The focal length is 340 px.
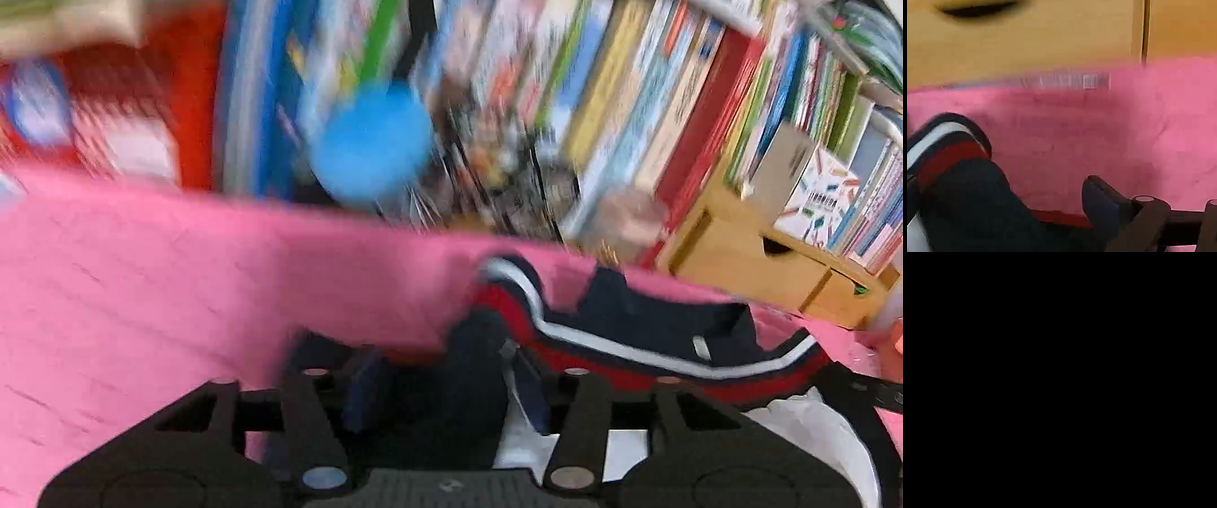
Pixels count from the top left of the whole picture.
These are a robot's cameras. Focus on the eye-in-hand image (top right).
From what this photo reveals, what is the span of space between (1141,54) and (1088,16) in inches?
2.11

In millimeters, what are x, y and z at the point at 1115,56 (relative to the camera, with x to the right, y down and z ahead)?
(42, -52, 256)

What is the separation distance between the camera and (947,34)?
23.1cm

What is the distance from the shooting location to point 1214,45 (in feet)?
0.835

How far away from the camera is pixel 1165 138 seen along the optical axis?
0.214m

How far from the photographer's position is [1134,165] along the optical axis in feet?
0.661

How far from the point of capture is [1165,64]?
263mm

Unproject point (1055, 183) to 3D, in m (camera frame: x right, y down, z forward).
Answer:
(-0.003, 0.033, 0.196)

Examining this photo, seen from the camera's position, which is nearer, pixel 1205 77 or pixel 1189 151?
pixel 1189 151

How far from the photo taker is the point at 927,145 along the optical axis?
0.153 meters

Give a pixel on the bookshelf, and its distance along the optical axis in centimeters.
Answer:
(995, 41), 23.9 centimeters

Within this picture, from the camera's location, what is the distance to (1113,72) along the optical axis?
0.261 meters

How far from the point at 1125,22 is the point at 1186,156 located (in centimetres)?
10.4

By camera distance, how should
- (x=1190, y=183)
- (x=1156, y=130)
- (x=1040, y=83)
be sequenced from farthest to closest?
(x=1040, y=83), (x=1156, y=130), (x=1190, y=183)

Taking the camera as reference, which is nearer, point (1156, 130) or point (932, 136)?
point (932, 136)

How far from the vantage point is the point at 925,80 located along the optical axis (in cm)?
25.3

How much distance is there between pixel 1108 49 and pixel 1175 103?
64 mm

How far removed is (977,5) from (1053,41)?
0.061 meters
